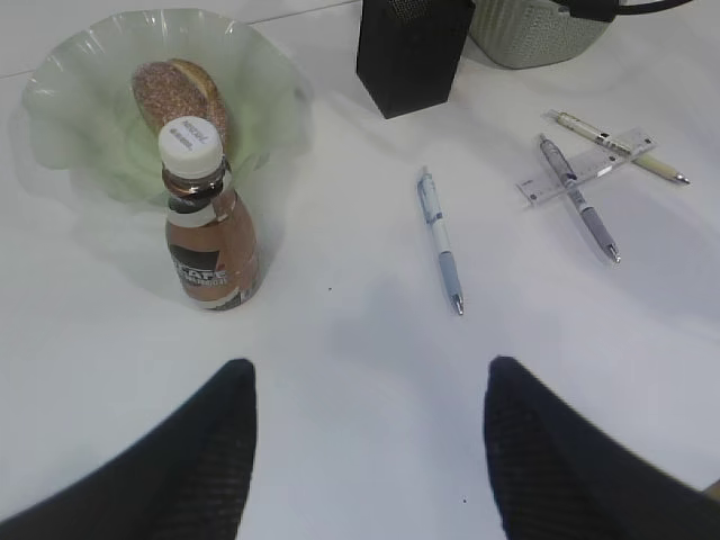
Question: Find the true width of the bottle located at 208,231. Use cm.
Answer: That'd be about 4.7 cm.

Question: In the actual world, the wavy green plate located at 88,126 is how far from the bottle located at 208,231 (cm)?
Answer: Around 22.0 cm, point to point.

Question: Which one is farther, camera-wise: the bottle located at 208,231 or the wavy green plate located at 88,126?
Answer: The wavy green plate, it's more distant.

